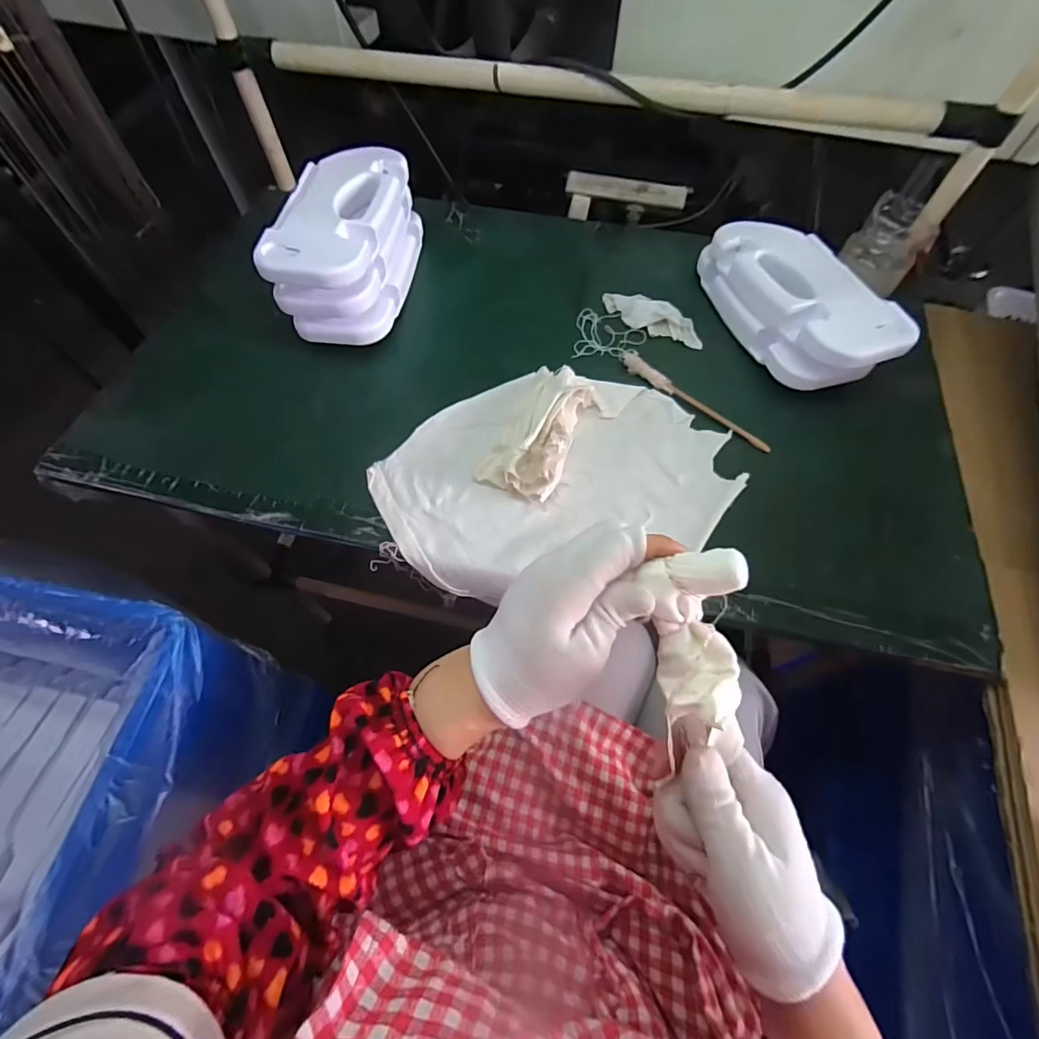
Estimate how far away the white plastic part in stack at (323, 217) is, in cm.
59.4
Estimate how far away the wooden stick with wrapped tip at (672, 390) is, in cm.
58.6
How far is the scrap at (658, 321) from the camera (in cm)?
65.3
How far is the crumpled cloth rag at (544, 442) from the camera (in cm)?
55.0
